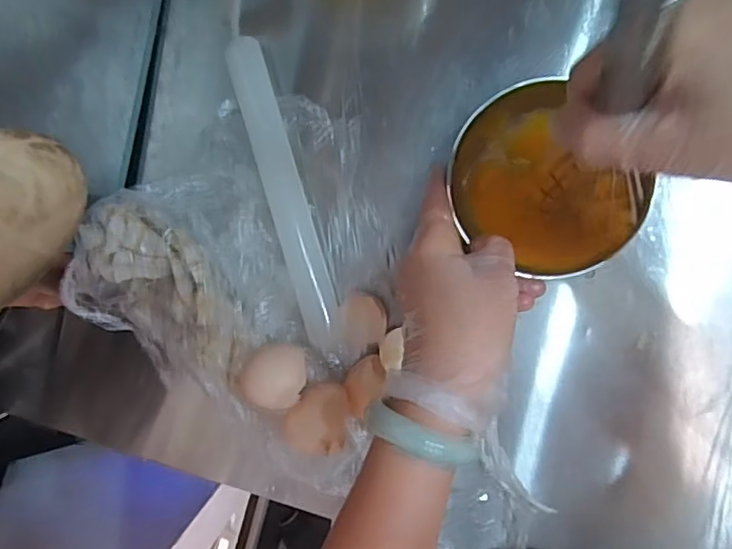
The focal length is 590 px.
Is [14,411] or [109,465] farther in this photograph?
[109,465]

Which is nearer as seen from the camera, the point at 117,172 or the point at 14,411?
the point at 117,172

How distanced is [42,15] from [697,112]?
300mm

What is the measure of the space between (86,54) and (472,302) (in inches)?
10.53

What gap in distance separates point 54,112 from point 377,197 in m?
0.213

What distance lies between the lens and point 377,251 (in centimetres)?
42.4

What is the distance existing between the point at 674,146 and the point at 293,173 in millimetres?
253

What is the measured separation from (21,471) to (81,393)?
0.387 feet

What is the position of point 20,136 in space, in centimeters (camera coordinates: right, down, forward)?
(-13.6, -5.4, 22.1)

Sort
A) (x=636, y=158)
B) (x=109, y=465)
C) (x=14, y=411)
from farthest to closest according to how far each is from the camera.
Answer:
(x=109, y=465)
(x=14, y=411)
(x=636, y=158)

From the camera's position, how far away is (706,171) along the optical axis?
215mm

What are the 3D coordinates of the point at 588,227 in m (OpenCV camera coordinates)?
(0.130, -0.028, 0.359)

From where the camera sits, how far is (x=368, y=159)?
422 millimetres

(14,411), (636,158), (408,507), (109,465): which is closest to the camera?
(636,158)

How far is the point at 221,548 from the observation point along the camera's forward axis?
88.6 centimetres

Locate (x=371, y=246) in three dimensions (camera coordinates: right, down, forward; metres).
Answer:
(0.003, -0.020, 0.424)

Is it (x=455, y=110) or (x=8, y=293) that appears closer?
(x=8, y=293)

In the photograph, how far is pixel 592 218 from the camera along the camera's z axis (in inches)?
14.07

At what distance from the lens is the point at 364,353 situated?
42.4 cm

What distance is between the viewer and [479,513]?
432 mm

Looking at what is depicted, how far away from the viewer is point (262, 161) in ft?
1.343

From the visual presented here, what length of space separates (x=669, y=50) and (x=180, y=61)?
37.2 cm

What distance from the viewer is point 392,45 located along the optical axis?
16.44 inches
